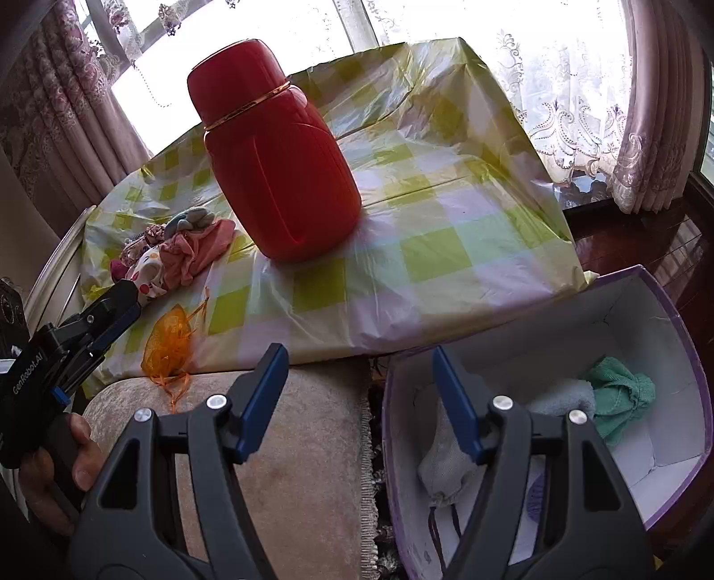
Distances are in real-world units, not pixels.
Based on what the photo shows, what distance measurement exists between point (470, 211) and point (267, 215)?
196mm

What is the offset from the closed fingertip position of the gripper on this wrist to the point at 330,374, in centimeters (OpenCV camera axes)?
(-2.7, 4.5, 9.1)

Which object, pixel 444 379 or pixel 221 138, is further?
pixel 221 138

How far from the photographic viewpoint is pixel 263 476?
0.13m

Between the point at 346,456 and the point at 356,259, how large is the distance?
179 mm

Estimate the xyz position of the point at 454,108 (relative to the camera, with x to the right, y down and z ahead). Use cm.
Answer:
(12.9, -23.5, 31.3)

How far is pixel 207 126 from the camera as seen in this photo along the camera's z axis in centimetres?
19.6

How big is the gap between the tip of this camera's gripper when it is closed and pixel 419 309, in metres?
0.10

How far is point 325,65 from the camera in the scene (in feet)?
1.64

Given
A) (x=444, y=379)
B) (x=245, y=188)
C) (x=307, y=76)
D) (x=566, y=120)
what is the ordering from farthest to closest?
(x=566, y=120)
(x=307, y=76)
(x=245, y=188)
(x=444, y=379)

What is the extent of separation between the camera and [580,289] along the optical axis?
17.5 centimetres

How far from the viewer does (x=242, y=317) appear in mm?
269

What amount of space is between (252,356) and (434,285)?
0.573 ft

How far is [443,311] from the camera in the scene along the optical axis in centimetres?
20.5

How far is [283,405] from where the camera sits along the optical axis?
17.7 cm

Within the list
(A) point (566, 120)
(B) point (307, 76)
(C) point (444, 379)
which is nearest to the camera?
(C) point (444, 379)

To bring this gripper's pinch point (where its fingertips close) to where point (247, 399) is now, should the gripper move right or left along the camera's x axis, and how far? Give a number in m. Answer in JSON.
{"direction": "left", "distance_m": 0.038}

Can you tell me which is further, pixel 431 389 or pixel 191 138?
pixel 191 138

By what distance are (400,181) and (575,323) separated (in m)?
0.28

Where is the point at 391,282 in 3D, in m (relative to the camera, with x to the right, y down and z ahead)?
(0.026, 0.004, 0.239)

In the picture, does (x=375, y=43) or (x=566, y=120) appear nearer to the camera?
(x=375, y=43)

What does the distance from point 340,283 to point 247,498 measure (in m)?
0.20

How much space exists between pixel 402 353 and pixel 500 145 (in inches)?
9.62

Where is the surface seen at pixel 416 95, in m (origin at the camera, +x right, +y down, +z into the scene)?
(0.089, -0.295, 0.369)

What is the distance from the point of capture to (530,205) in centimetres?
23.6

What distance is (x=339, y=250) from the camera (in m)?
0.29

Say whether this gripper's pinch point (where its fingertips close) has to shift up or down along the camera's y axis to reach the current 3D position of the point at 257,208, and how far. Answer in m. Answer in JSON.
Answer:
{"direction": "up", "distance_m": 0.090}
